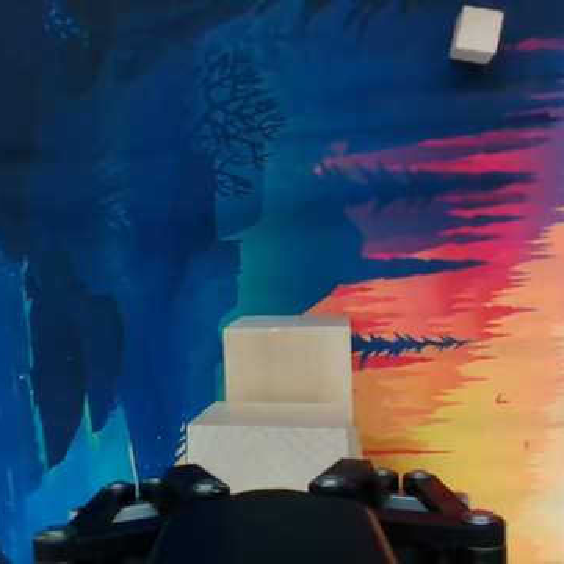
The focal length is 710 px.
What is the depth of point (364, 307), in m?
0.379
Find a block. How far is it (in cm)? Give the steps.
Position in the image: (481, 39)
Edges: (454, 30), (499, 39)
Apparent span = sqrt((499 - 454)^2 + (39 - 30)^2) = 46 px
Physical span: about 2.2 cm
Distance from the camera = focal length * physical span / apparent span = 710 * 2.2 / 46 = 34.0 cm
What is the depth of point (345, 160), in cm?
37.4
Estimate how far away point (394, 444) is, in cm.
38.3
